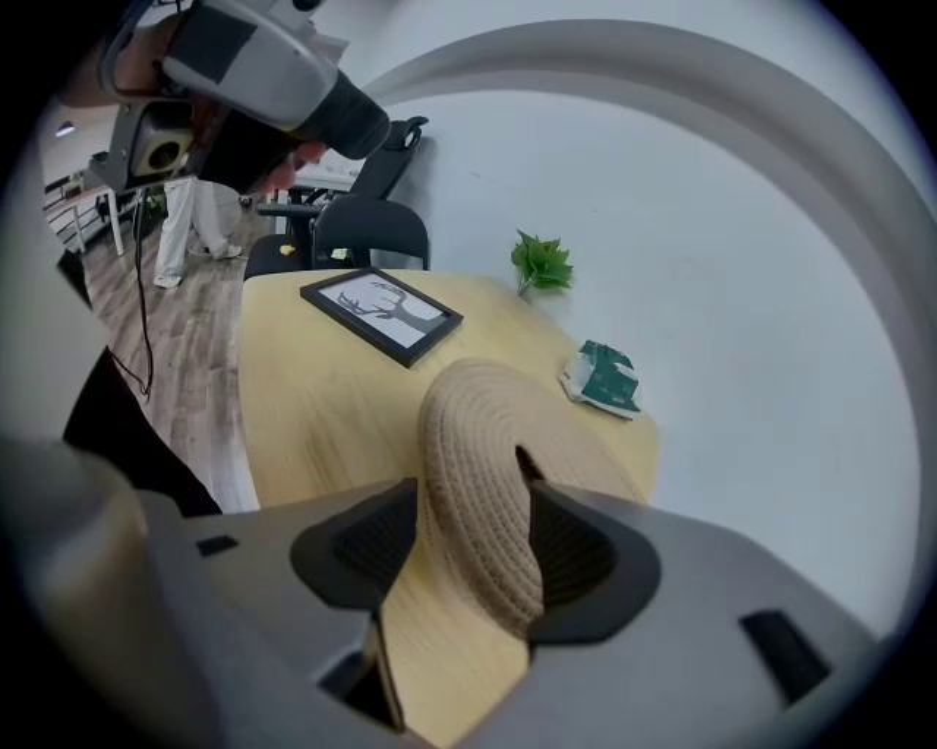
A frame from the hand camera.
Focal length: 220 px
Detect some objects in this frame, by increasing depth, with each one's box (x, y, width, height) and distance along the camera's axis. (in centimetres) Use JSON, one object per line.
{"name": "black framed picture", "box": [300, 268, 163, 99], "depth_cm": 30.3}
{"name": "green and white packet", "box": [559, 341, 81, 77], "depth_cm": 32.3}
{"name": "green plant", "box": [511, 230, 63, 66], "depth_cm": 50.7}
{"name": "black chair", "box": [313, 196, 116, 73], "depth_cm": 65.0}

